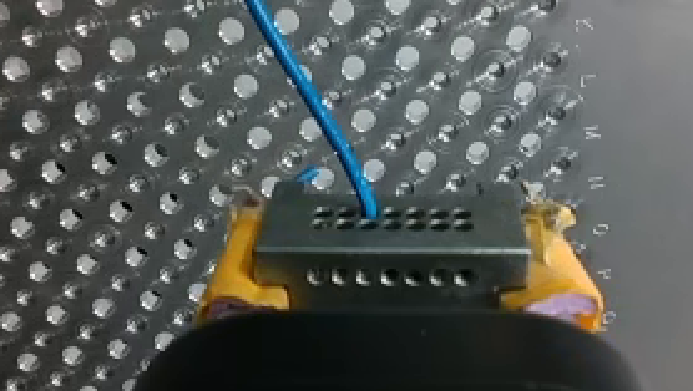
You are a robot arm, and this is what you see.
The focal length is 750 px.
Q: Depth to the spot at column 3, row 158, please. I need it in centimetres.
A: 32.5 centimetres.
Q: How long would a straight line from the spot at column 519, row 175 to the spot at column 602, row 257 be, in centimetres?
A: 5.4 centimetres.
Q: How far off is the spot at column 602, row 257 from whoever took this picture, in centimetres?
A: 32.0 centimetres.
Q: So how far away from us is the spot at column 412, row 73 in this picture, in centimetres?
A: 29.6 centimetres.
Q: camera to the spot at column 519, row 175 distance pls
I need it in centimetres.
A: 30.9 centimetres.
Q: What depth does the camera see the spot at column 542, row 197 at, in centimetres?
A: 31.2 centimetres.
